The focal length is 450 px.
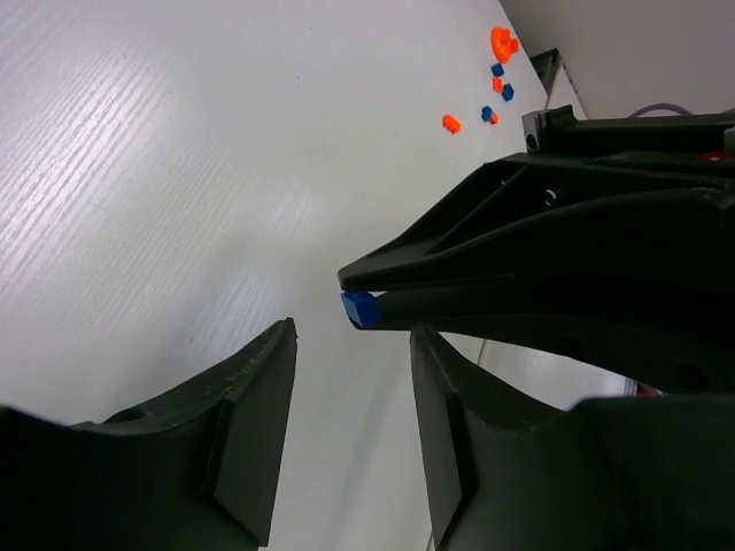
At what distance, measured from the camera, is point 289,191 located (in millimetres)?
344

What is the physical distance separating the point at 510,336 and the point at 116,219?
0.746ft

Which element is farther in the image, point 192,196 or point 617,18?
point 617,18

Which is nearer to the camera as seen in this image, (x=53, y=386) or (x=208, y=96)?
(x=53, y=386)

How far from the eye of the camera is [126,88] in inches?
10.39

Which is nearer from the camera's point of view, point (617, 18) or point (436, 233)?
point (436, 233)

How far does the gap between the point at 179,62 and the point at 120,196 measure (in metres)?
0.10

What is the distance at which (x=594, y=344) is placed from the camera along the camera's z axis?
13.1 cm

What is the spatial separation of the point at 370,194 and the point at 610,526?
0.38 m

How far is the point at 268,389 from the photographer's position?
0.370 ft

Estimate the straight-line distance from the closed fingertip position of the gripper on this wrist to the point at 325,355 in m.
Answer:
0.22

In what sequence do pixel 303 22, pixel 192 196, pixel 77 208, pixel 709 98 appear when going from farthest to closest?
1. pixel 709 98
2. pixel 303 22
3. pixel 192 196
4. pixel 77 208

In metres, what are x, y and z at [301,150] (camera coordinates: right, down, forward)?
(-0.055, -0.098, 0.354)

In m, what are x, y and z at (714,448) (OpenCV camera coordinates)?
(0.025, 0.012, 0.032)

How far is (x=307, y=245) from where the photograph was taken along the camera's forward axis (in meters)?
0.35

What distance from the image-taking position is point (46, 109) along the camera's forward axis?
0.771 ft

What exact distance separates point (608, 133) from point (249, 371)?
0.13 m

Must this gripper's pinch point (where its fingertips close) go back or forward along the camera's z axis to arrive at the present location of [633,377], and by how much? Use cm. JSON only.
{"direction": "back", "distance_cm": 2.2}

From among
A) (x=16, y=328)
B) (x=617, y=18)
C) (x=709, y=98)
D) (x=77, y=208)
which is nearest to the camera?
(x=16, y=328)

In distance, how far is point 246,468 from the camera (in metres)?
0.09

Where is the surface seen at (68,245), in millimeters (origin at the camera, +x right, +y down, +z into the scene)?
(-163, -17, 239)

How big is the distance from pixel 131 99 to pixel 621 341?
0.929ft

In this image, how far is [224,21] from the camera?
312 millimetres

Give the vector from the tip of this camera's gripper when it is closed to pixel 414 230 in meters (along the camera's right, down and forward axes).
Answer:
(0.023, -0.036, 0.025)

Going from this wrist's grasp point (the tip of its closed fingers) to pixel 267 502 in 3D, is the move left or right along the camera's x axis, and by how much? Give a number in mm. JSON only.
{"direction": "left", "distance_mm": 20}

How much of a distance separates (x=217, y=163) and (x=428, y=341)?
23.7 centimetres

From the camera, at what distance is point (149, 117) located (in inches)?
10.74
